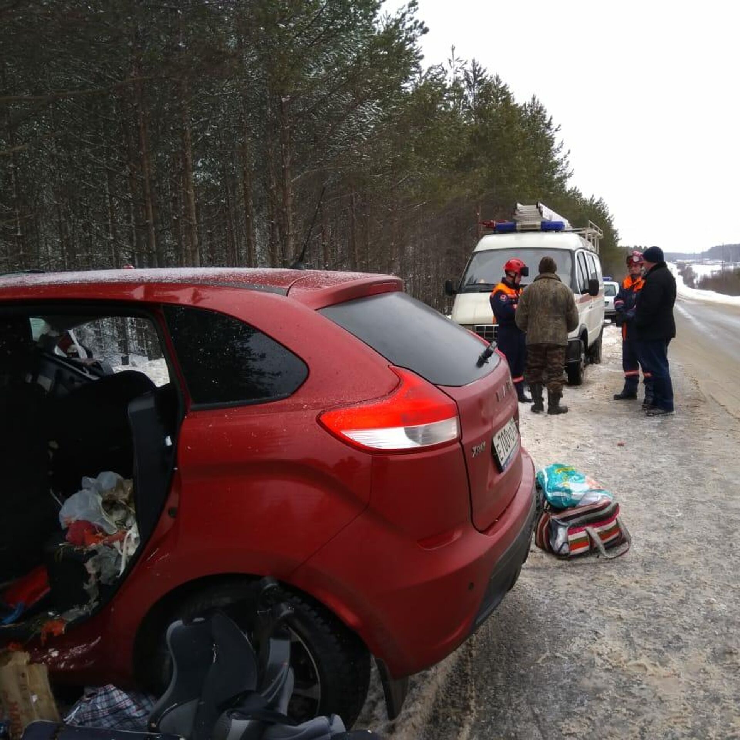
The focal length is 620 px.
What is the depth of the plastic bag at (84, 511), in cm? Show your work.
Opposite edges: (60, 524), (114, 524)
Physical size ≈ 23.6 cm
Size in the image = 114 - 60 = 54 px
Distance = focal length · physical size / size in the image = 620 · 23.6 / 54 = 271.0 cm
